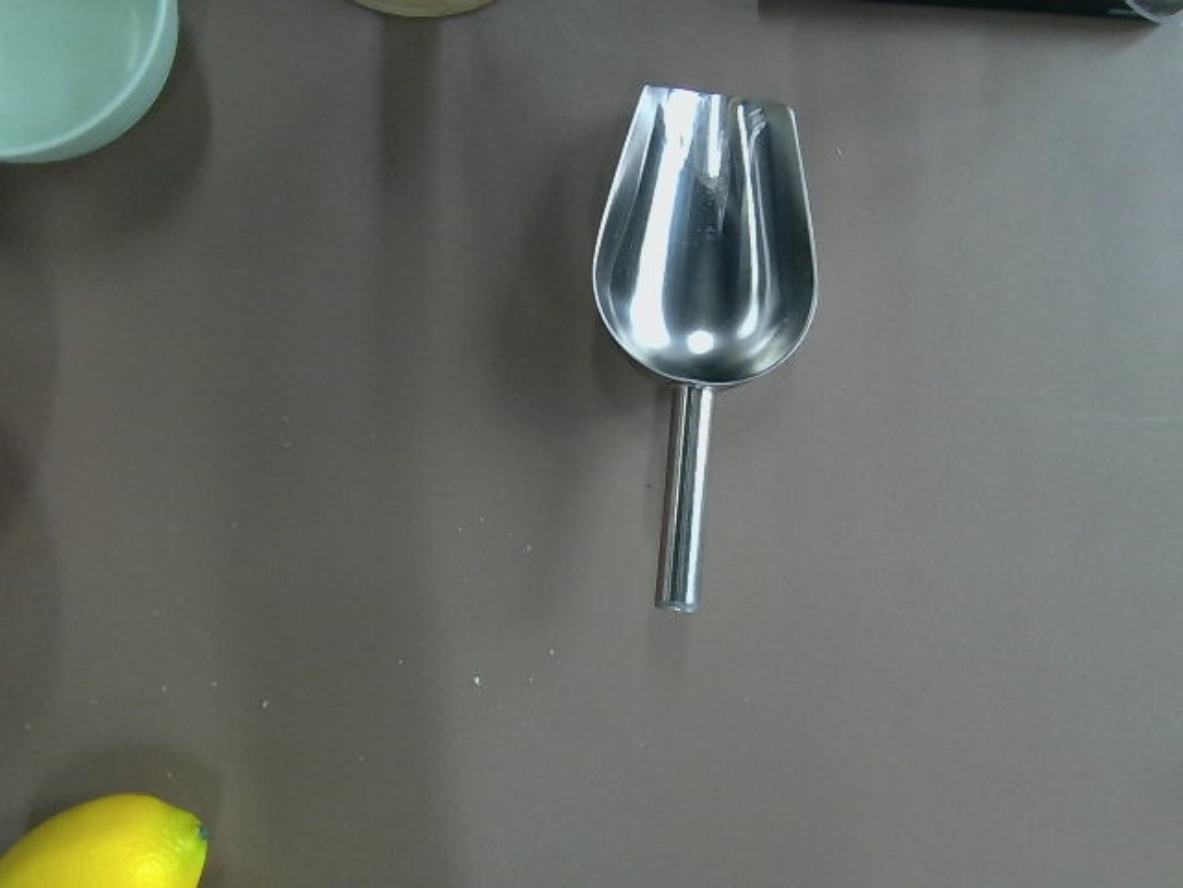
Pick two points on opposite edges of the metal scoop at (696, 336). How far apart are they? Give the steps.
True span: about 22.8 cm
Opposite edges: (656, 599), (733, 98)
Span in the image = sqrt((733 - 656)^2 + (599 - 98)^2) = 507 px
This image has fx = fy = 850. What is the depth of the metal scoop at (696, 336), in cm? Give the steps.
Depth = focal length * true span / span in the image = 850 * 22.8 / 507 = 38.2 cm
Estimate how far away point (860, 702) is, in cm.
40.5
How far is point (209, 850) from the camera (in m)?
0.39
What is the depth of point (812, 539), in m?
0.40
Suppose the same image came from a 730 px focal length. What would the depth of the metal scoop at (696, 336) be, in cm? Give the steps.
Depth = focal length * true span / span in the image = 730 * 22.8 / 507 = 32.8 cm
